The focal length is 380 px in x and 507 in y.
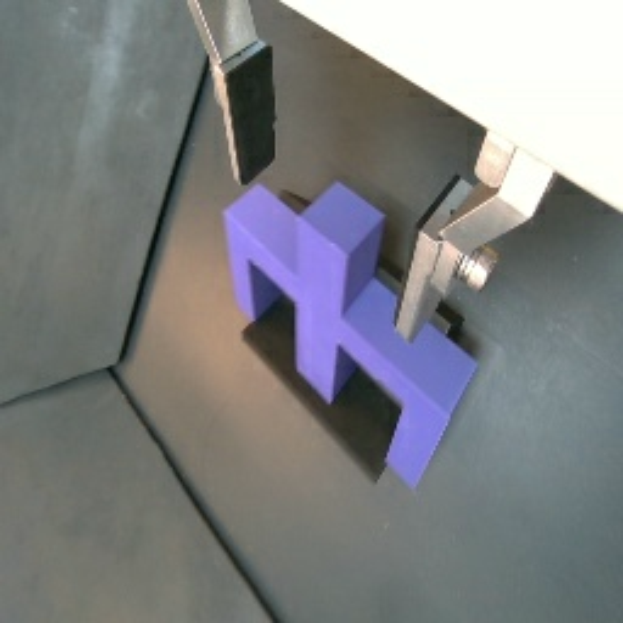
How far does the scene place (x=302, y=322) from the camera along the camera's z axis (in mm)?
225

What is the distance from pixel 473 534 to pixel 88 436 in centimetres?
35.2

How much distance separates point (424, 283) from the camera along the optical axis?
10.9 cm

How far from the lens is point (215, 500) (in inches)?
13.54

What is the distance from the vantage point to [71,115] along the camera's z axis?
1.059 feet

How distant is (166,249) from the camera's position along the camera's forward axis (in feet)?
1.20

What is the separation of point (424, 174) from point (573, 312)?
0.10 m

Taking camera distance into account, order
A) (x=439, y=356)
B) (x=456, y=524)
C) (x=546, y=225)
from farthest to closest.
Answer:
(x=456, y=524) > (x=546, y=225) > (x=439, y=356)

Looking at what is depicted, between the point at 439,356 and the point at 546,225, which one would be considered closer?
the point at 439,356

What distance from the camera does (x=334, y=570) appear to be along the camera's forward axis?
28.4 cm

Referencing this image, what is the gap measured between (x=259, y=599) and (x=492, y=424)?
217mm

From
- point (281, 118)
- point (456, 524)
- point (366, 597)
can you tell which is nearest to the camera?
point (456, 524)

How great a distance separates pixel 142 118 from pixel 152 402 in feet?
0.67

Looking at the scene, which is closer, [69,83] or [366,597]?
[366,597]

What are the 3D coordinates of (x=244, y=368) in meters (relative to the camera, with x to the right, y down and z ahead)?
(-0.051, 0.037, 0.322)

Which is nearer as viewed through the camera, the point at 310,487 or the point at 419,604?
the point at 419,604

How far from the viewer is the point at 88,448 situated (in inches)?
14.65

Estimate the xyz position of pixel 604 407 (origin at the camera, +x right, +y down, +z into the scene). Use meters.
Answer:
(0.159, 0.039, 0.200)

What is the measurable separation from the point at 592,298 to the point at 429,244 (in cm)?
15.8

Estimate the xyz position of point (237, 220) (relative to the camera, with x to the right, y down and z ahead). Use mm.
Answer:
(-41, -41, 230)

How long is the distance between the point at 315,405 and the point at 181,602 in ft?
0.61

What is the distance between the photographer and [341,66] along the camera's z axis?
27.1 centimetres

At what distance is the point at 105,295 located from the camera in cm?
37.2
